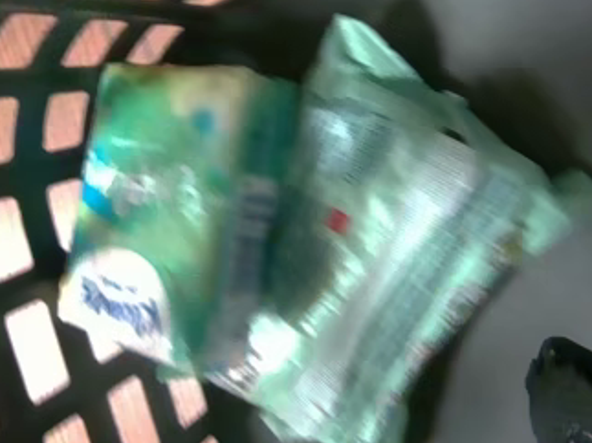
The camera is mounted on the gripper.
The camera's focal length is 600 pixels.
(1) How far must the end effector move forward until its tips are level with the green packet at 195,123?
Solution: 6.2 centimeters
